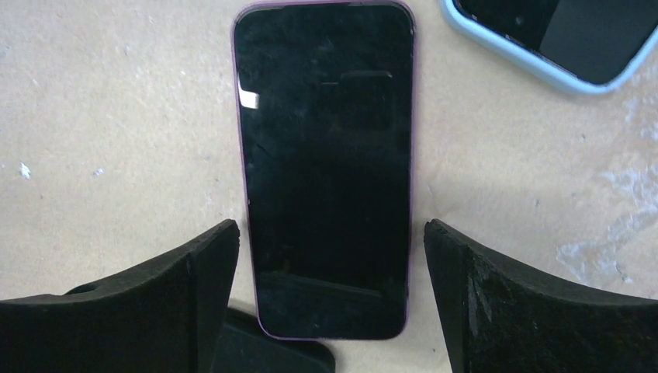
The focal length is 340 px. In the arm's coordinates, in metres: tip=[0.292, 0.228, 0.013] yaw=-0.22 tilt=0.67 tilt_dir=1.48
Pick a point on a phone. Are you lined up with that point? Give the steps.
Phone: at (323, 54)
Going straight down, the gripper lands at: (332, 225)
Gap right in the image ≈ -0.003 m
Gap up in the image ≈ 0.071 m
Image right, in the arm's axes = (cos(yaw), sin(yaw)) = (cos(-0.22), sin(-0.22)) = (0.976, -0.218)
Image up, in the arm's axes = (-sin(yaw), cos(yaw)) = (0.218, 0.976)
Move = gap right × image right + gap up × image up = -0.003 × (0.976, -0.218) + 0.071 × (0.218, 0.976) = (0.013, 0.070) m
Target = tip + move = (0.292, 0.228) + (0.013, 0.070) = (0.305, 0.298) m
Length of the move = √(0.013² + 0.070²) = 0.071 m
Lined up (within 0.02 m)? 0.071 ≥ 0.02, so no
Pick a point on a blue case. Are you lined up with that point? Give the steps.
Blue case: at (547, 71)
Going straight down, the gripper lands at: (332, 225)
Gap right in the image ≈ 0.081 m
Gap up in the image ≈ 0.063 m
Image right, in the arm's axes = (cos(yaw), sin(yaw)) = (cos(-0.22), sin(-0.22)) = (0.976, -0.218)
Image up, in the arm's axes = (-sin(yaw), cos(yaw)) = (0.218, 0.976)
Move = gap right × image right + gap up × image up = 0.081 × (0.976, -0.218) + 0.063 × (0.218, 0.976) = (0.093, 0.044) m
Target = tip + move = (0.292, 0.228) + (0.093, 0.044) = (0.385, 0.272) m
Length of the move = √(0.093² + 0.044²) = 0.103 m
Lined up (within 0.02 m)? 0.103 ≥ 0.02, so no
